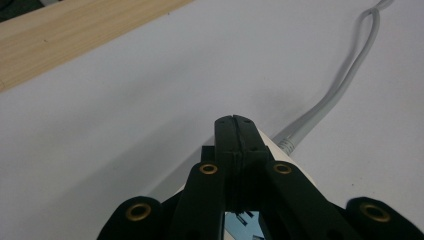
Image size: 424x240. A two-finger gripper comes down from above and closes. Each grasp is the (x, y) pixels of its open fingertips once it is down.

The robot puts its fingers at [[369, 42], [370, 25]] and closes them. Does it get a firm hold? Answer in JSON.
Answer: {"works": false, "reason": "too_narrow"}

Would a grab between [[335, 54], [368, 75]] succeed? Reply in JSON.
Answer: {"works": false, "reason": "slips"}

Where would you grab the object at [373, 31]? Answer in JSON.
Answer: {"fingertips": [[348, 31], [388, 50]]}

